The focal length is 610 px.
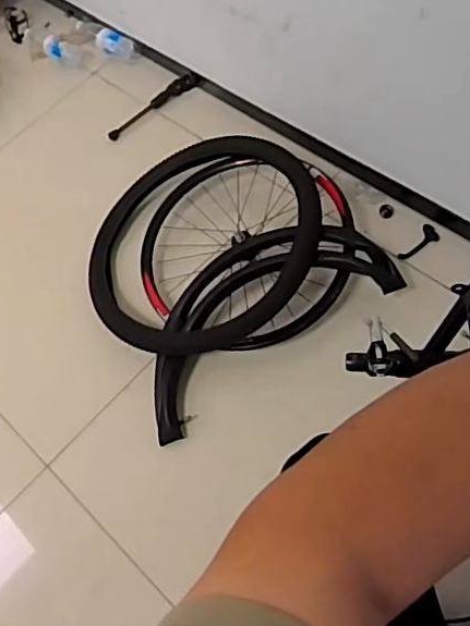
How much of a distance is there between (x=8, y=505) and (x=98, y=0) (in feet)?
4.505

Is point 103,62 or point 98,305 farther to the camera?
point 103,62

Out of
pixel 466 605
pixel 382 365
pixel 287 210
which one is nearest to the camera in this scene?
pixel 382 365

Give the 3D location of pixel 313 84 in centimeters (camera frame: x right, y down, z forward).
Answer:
(16.7, -48.8, 129.1)

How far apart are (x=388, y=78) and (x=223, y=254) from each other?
0.470 m

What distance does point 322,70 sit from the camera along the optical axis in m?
1.246

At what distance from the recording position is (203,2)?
4.613 feet

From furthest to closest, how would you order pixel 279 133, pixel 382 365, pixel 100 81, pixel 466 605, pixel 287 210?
pixel 100 81
pixel 279 133
pixel 287 210
pixel 466 605
pixel 382 365

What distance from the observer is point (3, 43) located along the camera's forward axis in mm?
1851

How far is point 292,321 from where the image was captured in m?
1.220

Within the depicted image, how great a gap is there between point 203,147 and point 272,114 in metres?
0.196

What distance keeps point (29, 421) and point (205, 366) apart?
37.8cm

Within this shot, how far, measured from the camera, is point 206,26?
1438mm

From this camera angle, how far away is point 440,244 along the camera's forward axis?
1302 millimetres

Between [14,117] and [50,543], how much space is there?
120.9 cm

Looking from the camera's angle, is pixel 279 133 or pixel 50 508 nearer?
pixel 50 508

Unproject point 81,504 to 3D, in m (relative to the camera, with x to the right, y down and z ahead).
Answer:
(-0.291, 0.363, 1.168)

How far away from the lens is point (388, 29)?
1055 millimetres

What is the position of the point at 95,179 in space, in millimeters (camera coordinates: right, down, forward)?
(-358, -344, 1566)

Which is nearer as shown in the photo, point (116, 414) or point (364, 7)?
point (364, 7)

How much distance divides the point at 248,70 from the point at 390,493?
1.301 meters

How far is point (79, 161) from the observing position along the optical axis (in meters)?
1.610

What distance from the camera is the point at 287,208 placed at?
52.13 inches
